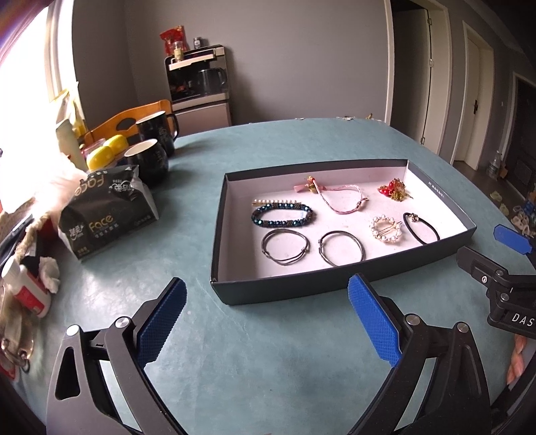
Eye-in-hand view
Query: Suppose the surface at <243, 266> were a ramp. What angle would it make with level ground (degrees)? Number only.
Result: 1
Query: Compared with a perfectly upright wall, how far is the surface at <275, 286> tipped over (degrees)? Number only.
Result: 2
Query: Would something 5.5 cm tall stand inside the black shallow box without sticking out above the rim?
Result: No.
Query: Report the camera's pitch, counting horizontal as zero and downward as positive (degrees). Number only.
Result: 41
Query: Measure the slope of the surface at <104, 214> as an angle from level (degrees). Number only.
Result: 79
